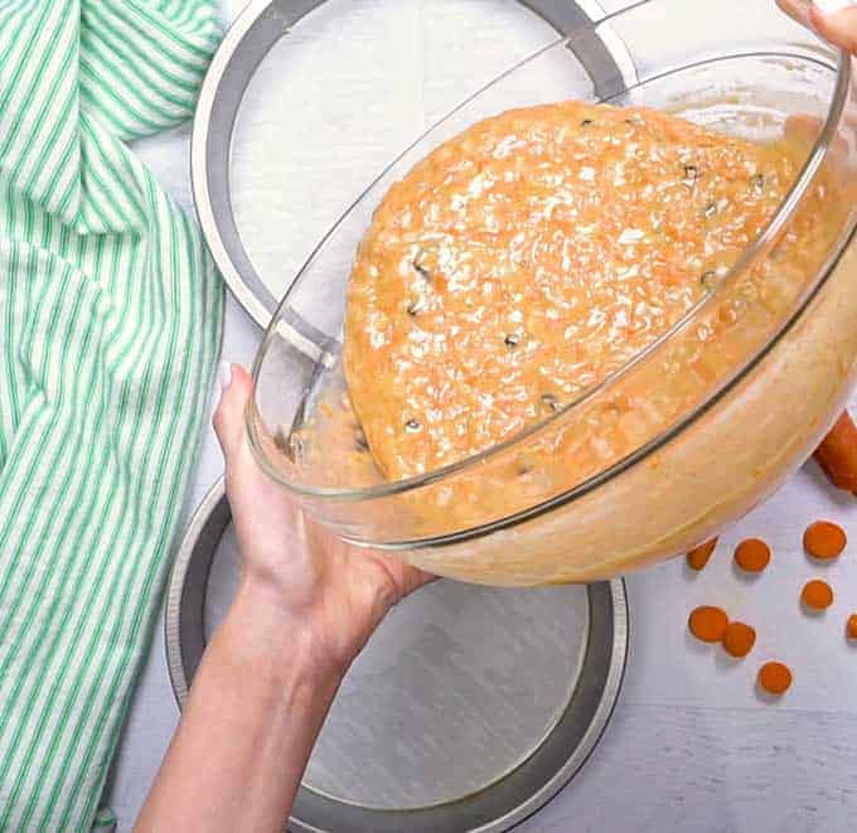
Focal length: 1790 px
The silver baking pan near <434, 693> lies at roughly 0.936 m from the camera.
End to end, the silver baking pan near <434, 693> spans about 0.232 m.
